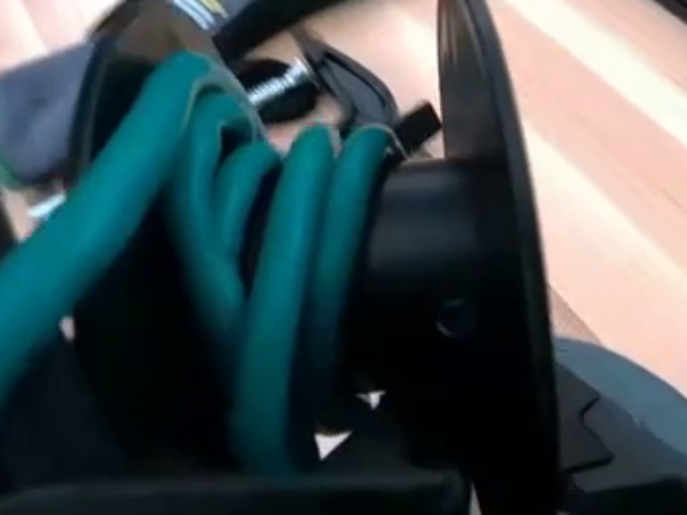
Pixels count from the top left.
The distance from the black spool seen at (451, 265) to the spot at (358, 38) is 11.1 in.
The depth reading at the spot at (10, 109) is 13.2 in.
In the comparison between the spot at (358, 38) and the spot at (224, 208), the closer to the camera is the spot at (224, 208).
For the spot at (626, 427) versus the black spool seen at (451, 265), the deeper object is the black spool seen at (451, 265).
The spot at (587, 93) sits 11.2 in from the camera.
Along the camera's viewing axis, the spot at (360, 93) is 11.8 in out.
